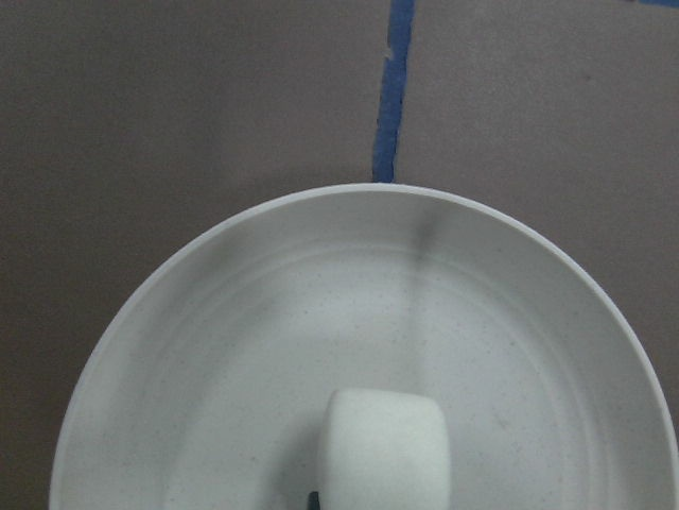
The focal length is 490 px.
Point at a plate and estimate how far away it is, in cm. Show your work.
Position in the image: (212, 351)
Edge pixels: (97, 346), (641, 346)
Apparent size = 641 − 97 = 544 px
Physical size ≈ 18.6 cm
Depth = focal length × physical size ÷ apparent size = 490 × 18.6 ÷ 544 = 16.8 cm
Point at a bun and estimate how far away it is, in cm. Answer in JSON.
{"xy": [384, 445], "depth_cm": 13.4}
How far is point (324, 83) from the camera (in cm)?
20.2
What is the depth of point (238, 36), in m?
0.20
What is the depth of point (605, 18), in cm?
21.4
